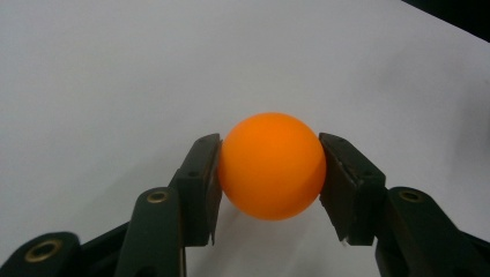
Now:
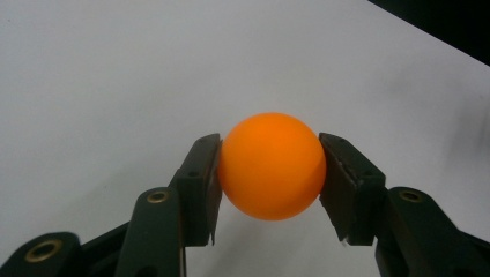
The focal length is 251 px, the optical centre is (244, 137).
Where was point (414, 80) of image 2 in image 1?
[407, 67]
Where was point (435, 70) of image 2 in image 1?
[430, 55]
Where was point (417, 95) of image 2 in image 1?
[412, 85]
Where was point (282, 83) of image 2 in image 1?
[248, 83]
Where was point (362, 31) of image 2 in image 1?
[345, 14]
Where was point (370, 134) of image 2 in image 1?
[357, 140]
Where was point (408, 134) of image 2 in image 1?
[403, 135]
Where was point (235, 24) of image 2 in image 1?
[192, 14]
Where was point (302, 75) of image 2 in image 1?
[273, 71]
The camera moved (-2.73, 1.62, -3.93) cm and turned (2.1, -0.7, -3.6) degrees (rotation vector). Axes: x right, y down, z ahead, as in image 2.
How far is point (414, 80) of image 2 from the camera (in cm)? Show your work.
Same point in image 1: (407, 67)
Lens distortion: small
Without the rotation = (407, 67) rotated by (-2.1, 0.7, 3.6) degrees = (414, 87)
Parallax in y = 87 - 80 = 7 px, too small to triangulate
Estimated depth: about 28.3 cm
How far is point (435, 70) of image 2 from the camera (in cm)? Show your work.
Same point in image 1: (430, 55)
Lens distortion: small
Without the rotation = (430, 55) rotated by (-2.1, 0.7, 3.6) degrees = (437, 76)
Parallax in y = 76 - 70 = 6 px, too small to triangulate
Estimated depth: about 30.4 cm
